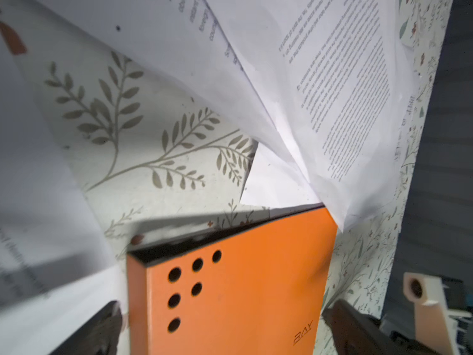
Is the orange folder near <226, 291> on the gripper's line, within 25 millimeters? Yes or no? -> no
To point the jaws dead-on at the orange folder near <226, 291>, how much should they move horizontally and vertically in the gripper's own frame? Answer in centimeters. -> The sideways and vertical offset from the gripper's axis to the orange folder near <226, 291> is 0.2 centimeters to the right and 3.5 centimeters down.
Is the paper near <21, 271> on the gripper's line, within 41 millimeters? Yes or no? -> no
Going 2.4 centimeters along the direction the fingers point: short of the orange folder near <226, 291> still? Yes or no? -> yes
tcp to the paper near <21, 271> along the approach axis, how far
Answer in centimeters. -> In the gripper's forward direction, the gap from the tips to the paper near <21, 271> measures 0.6 centimeters.
